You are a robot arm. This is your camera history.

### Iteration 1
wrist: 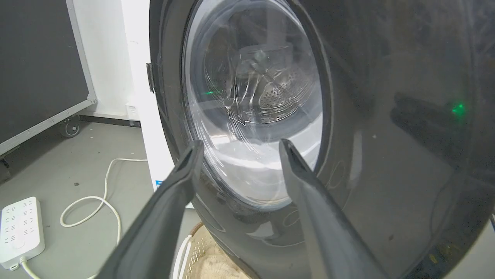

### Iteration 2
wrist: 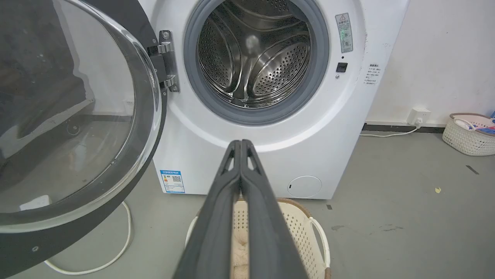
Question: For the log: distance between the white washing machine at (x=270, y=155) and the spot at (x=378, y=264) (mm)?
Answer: around 440 mm

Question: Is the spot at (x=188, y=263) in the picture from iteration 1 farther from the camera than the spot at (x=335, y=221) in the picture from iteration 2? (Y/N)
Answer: N

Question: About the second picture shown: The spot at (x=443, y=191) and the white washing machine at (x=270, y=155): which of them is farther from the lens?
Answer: the spot at (x=443, y=191)

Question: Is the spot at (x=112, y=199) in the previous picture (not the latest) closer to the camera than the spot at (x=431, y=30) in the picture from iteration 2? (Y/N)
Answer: Y

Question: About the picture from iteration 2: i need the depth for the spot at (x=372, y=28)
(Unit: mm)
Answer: around 381 mm

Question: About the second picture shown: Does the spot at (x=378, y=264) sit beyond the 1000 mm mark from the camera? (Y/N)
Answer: N

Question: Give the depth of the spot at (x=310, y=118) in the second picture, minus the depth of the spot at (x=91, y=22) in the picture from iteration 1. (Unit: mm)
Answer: -362 mm

